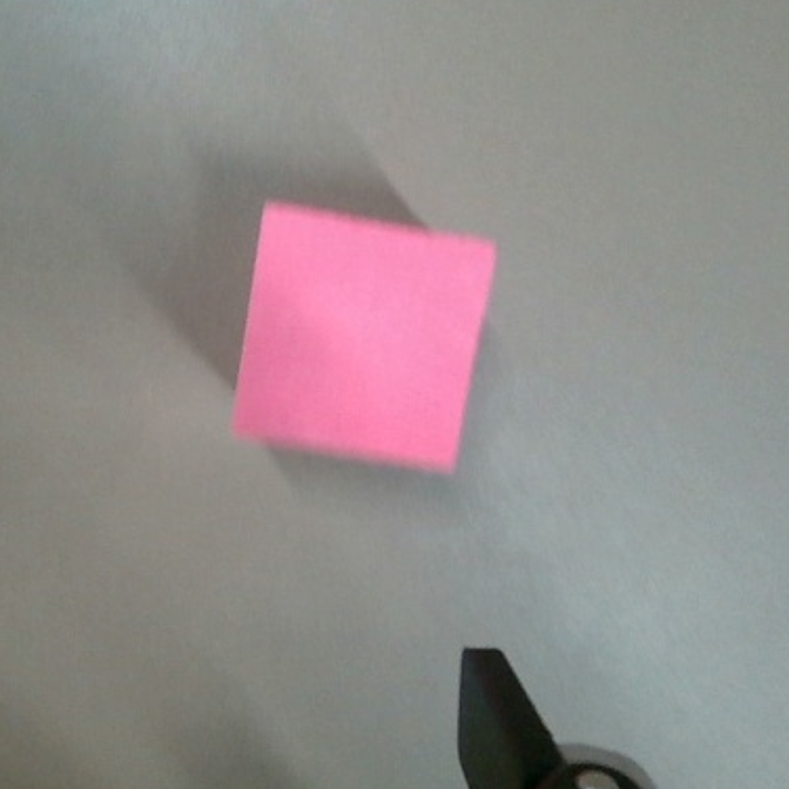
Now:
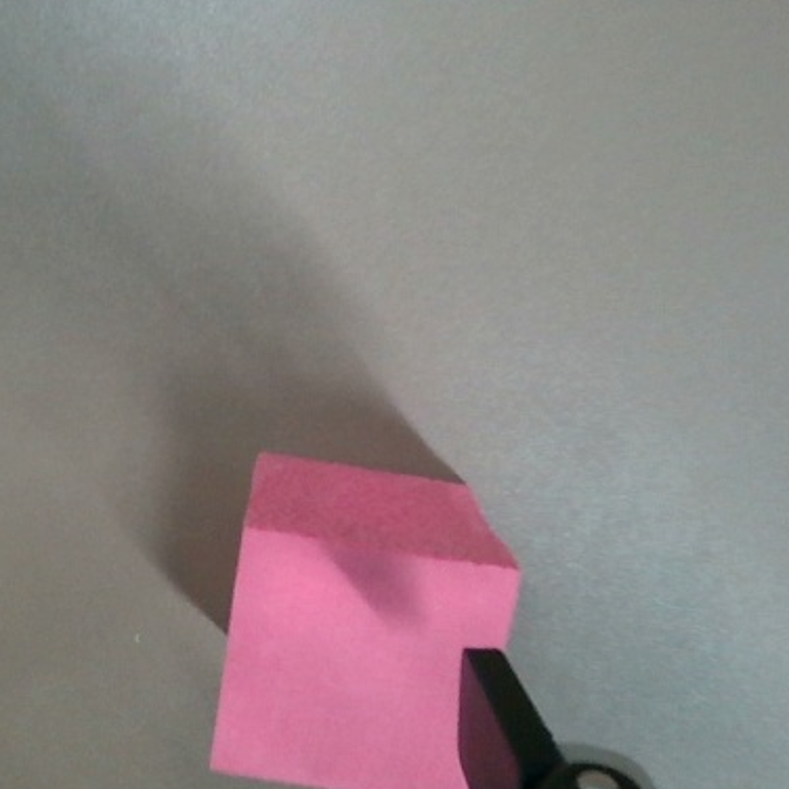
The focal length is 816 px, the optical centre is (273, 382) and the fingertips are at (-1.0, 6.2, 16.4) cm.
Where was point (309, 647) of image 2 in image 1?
[320, 321]
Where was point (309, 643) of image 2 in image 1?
[319, 317]
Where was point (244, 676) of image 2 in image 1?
[262, 345]
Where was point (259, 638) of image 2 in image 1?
[276, 311]
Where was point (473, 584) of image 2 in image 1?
[458, 262]
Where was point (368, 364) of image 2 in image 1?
[355, 127]
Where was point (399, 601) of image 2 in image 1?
[397, 278]
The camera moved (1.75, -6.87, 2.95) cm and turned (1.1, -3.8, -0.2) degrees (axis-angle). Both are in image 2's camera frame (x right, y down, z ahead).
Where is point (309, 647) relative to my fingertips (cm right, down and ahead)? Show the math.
In image 1: (320, 321)
Lens distortion: small
Corrected for the turn = (320, 321) rotated by (-1.1, 3.8, 0.2) degrees = (375, 337)
Shift in y = 337 − 647 = -310 px
Pixels from centre = 337 − 382 = -45 px
Depth = (focal length × move down − pixels from centre × move ahead) ÷ shift = (816 × (-6.87) − (-45) × 2.95) ÷ (-310) = (-5605.92 − (-132.75)) ÷ (-310) = -5473.17 ÷ (-310) = 17.7 cm
Right of the camera = (x − centre x) × depth ÷ focal length = (309 − 273) × 17.7 ÷ 816 = 0.8 cm
Down from the camera = (y − centre y) × depth ÷ focal length = (647 − 382) × 17.7 ÷ 816 = 5.7 cm
From the fingertips = (right, down, depth) − fingertips = (0.8, 5.7, 17.7) − (-1.0, 6.2, 16.4) = (1.8, -0.5, 1.3) cm
Between the fingers? maybe
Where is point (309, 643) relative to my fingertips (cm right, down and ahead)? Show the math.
In image 1: (319, 317)
Lens distortion: small
Corrected for the turn = (319, 317) rotated by (-1.1, 3.8, 0.2) degrees = (374, 333)
Shift in y = 333 − 643 = -310 px
Pixels from centre = 333 − 382 = -49 px
Depth = (focal length × move down − pixels from centre × move ahead) ÷ shift = (816 × (-6.87) − (-49) × 2.95) ÷ (-310) = (-5605.92 − (-144.55)) ÷ (-310) = -5461.37 ÷ (-310) = 17.6 cm
Right of the camera = (x − centre x) × depth ÷ focal length = (309 − 273) × 17.6 ÷ 816 = 0.8 cm
Down from the camera = (y − centre y) × depth ÷ focal length = (643 − 382) × 17.6 ÷ 816 = 5.6 cm
From the fingertips = (right, down, depth) − fingertips = (0.8, 5.6, 17.6) − (-1.0, 6.2, 16.4) = (1.8, -0.6, 1.2) cm
Between the fingers? maybe
